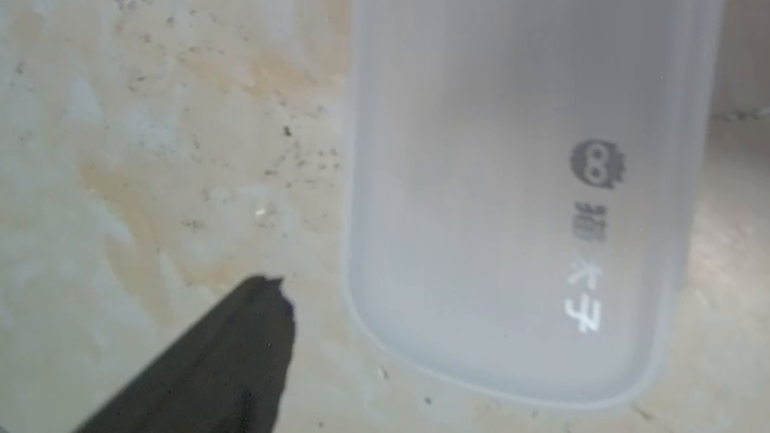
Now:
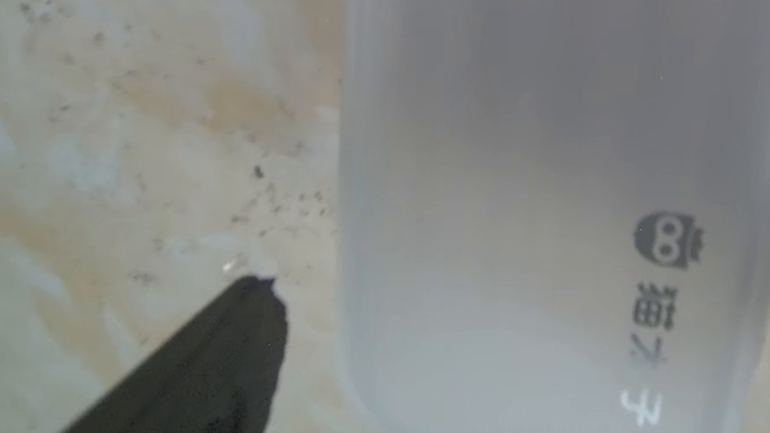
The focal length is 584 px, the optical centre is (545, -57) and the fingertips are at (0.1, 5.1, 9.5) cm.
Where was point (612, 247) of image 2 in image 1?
[554, 174]
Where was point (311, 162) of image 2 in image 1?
[328, 122]
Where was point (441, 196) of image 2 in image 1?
[427, 147]
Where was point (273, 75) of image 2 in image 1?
[301, 49]
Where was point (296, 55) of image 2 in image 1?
[319, 32]
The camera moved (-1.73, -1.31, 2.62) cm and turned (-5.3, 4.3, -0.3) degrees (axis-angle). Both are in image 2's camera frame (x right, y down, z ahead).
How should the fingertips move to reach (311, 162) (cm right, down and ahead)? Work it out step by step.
Same point in image 1: (328, 122)
Lens distortion: small
With the camera's turn undone = (328, 122) rotated by (5.3, -4.3, 0.3) degrees = (282, 68)
Shift in y = 68 - 162 = -94 px
Pixels from centre = 68 - (-57) = 125 px
Depth = (focal length × move down - pixels from centre × move ahead) / shift = (584 × (-1.31) - 125 × 2.62) / (-94) = (-765.04 - 327.5) / (-94) = -1092.54 / (-94) = 11.6 cm
Right of the camera ≈ -4.7 cm
Down from the camera ≈ 4.0 cm
Offset = (right, down, depth) - fingertips = (-4.7, 4.0, 11.6) - (0.1, 5.1, 9.5) = (-4.8, -1.1, 2.1) cm
Between the fingers? no
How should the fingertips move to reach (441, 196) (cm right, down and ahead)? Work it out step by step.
Same point in image 1: (427, 147)
Lens distortion: small
With the camera's turn undone = (427, 147) rotated by (5.3, -4.3, 0.3) degrees = (384, 90)
Shift in y = 90 - 196 = -106 px
Pixels from centre = 90 - (-57) = 147 px
Depth = (focal length × move down - pixels from centre × move ahead) / shift = (584 × (-1.31) - 147 × 2.62) / (-106) = (-765.04 - 385.14) / (-106) = -1150.18 / (-106) = 10.9 cm
Right of the camera ≈ -1.9 cm
Down from the camera ≈ 4.3 cm
Offset = (right, down, depth) - fingertips = (-1.9, 4.3, 10.9) - (0.1, 5.1, 9.5) = (-2.0, -0.8, 1.4) cm
Between the fingers? maybe
